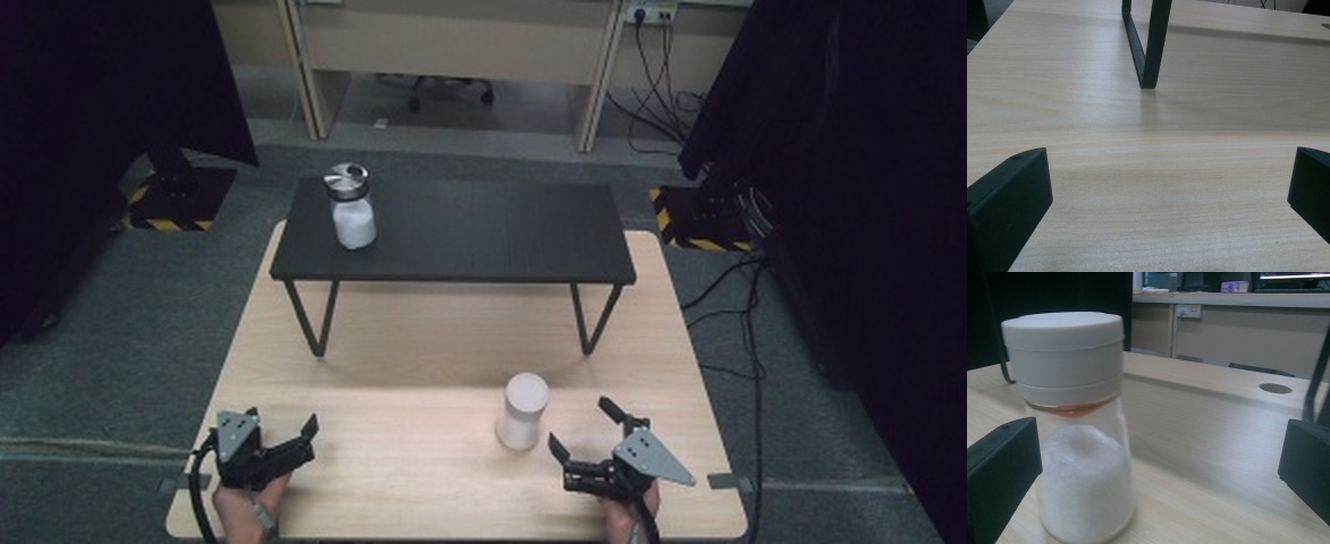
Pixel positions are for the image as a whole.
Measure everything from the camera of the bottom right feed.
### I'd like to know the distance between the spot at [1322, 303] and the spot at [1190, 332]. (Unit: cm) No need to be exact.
My estimate is 73 cm.

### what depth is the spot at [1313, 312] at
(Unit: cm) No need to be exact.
Depth: 128 cm.

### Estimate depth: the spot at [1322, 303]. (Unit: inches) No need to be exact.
Estimated at 49 in.

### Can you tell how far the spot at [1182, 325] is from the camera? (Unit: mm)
Approximately 1720 mm.

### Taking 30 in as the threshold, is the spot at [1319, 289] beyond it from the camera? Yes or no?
Yes

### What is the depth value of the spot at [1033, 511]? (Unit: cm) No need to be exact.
Around 17 cm.

